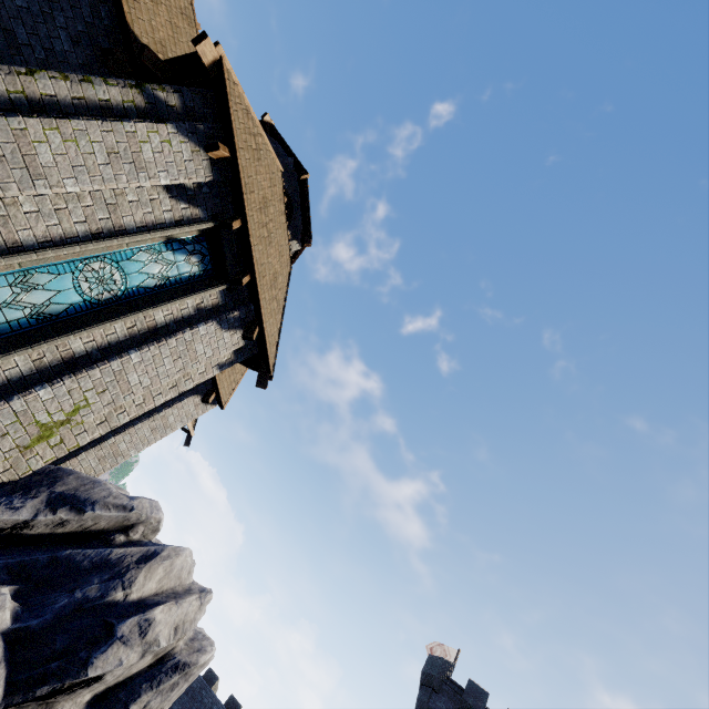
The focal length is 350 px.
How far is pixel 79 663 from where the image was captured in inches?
211

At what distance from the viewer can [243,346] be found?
9398 millimetres

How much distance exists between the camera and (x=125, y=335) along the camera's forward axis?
696cm

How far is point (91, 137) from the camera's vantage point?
5520 mm

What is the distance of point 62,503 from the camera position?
639 centimetres

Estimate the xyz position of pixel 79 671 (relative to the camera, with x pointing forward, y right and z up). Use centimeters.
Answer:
(528, -410, -472)

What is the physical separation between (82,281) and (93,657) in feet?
19.8

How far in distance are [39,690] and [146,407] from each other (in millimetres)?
4515

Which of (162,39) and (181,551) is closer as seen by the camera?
(181,551)

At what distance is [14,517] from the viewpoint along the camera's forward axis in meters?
5.84

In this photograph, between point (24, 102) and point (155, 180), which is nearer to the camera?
point (24, 102)

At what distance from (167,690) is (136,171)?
968 centimetres

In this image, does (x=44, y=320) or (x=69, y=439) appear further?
(x=69, y=439)

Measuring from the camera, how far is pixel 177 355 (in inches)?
305

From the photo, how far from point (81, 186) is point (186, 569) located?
7.85 m

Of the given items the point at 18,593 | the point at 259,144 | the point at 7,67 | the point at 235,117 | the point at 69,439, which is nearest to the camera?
the point at 7,67

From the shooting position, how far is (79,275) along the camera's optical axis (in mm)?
6219

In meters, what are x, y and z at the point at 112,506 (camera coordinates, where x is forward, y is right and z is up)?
(6.98, -4.76, -3.00)

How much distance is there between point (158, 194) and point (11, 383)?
4088mm

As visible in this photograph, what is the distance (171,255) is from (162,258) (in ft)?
0.66

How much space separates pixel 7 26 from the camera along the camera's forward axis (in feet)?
21.6

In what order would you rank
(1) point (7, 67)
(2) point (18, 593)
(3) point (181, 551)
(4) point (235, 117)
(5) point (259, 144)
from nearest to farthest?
(1) point (7, 67)
(2) point (18, 593)
(4) point (235, 117)
(3) point (181, 551)
(5) point (259, 144)

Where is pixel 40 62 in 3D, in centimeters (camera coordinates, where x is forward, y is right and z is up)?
(705, -624, 580)
